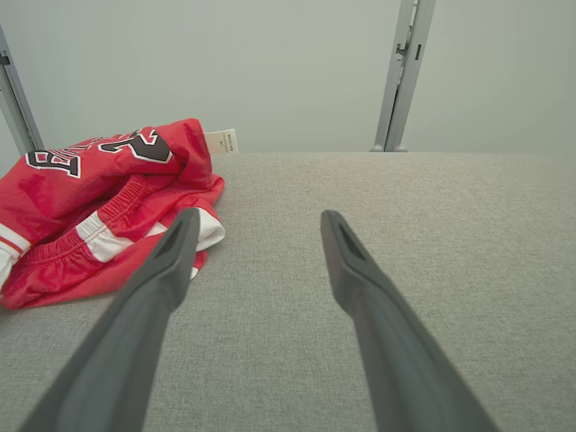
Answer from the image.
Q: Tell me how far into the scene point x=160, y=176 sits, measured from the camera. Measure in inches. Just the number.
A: 11.7
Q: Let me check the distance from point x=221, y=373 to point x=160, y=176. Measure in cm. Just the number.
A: 19.3
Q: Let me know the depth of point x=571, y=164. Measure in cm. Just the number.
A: 51.1
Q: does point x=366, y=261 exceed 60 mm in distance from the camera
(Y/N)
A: Y
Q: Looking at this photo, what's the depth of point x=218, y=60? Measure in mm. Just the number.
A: 720
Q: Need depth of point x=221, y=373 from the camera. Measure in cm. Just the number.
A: 20.4
